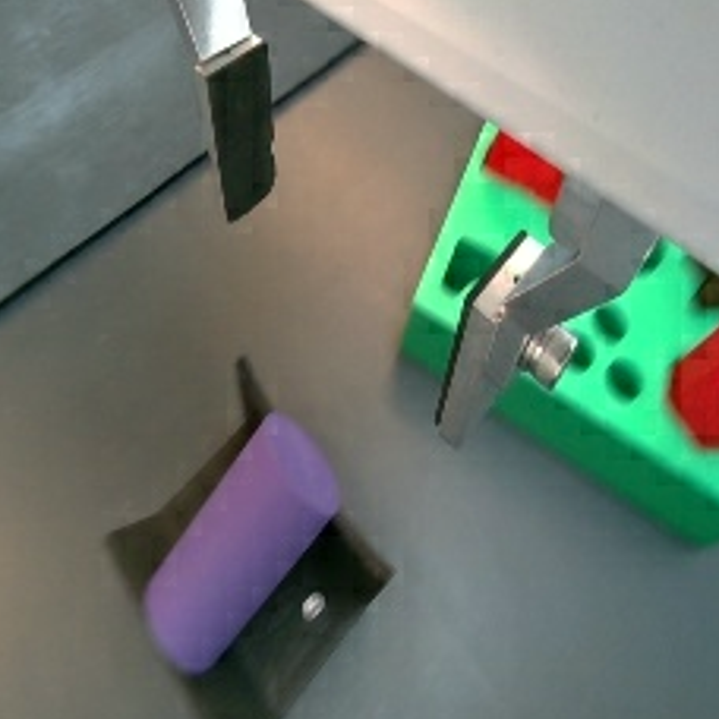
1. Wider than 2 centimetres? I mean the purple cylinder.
Yes
